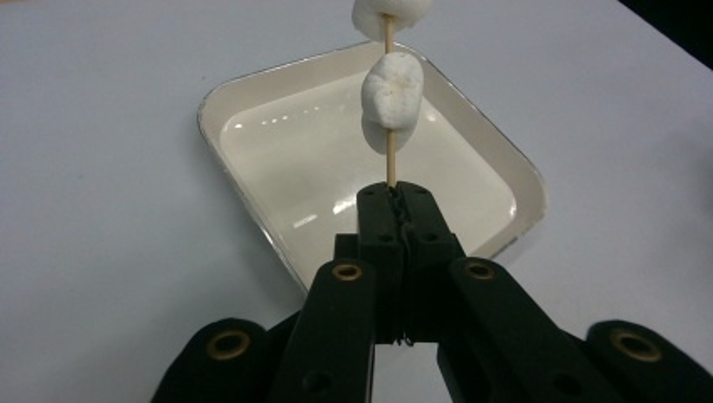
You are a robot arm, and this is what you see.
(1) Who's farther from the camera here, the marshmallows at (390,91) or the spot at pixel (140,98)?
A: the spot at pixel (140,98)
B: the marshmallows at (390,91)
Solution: A
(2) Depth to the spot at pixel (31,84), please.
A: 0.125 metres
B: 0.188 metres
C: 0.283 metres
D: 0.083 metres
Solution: B
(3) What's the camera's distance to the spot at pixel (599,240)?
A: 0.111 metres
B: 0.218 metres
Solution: B
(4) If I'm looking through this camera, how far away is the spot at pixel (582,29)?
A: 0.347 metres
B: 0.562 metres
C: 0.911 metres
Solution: A
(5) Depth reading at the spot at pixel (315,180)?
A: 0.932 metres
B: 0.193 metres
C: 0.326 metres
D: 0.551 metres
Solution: B
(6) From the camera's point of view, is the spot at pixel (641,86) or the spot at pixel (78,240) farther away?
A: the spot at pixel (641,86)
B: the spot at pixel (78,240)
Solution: A
